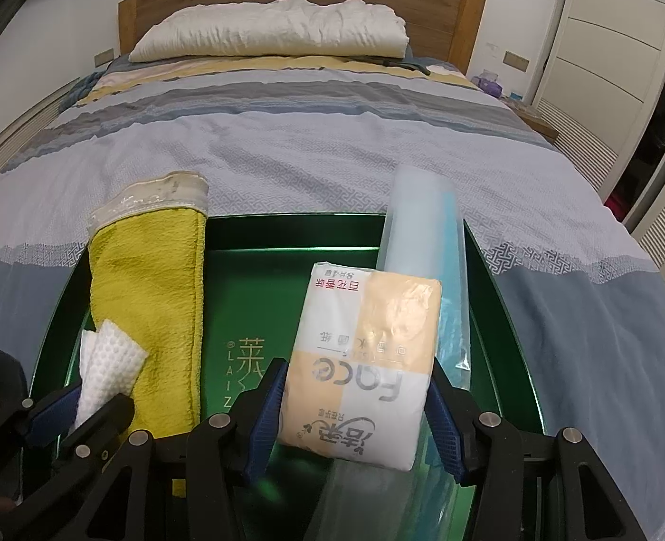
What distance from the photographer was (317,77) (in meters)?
0.61

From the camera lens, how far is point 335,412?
0.09 m

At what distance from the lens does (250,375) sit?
6.00 inches

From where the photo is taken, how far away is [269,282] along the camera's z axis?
0.637 ft

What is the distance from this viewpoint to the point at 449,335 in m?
0.14

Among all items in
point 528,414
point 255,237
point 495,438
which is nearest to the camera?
point 495,438

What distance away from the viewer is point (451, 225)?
180 mm

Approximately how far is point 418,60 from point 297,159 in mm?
904

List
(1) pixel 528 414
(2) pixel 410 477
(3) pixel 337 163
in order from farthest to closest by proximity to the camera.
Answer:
(3) pixel 337 163 > (1) pixel 528 414 > (2) pixel 410 477

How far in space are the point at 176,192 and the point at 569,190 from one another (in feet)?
1.64

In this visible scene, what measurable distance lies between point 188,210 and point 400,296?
5.30 inches

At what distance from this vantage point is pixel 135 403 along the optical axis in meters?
0.11

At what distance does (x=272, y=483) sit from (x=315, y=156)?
0.30 m

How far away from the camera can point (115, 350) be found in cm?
11.2

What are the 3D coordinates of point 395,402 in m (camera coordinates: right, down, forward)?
(0.021, 0.043, 0.091)

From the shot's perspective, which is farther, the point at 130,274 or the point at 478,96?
the point at 478,96

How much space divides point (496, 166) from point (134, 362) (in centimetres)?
43.7

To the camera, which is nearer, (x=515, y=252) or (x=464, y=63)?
(x=515, y=252)

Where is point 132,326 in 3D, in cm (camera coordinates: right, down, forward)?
(-10.5, 2.7, 13.0)

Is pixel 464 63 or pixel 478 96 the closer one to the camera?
pixel 478 96

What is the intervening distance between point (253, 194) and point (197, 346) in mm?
154

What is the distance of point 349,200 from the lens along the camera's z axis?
0.26 meters

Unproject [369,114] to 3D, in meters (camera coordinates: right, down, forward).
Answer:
(0.054, -0.245, 0.424)
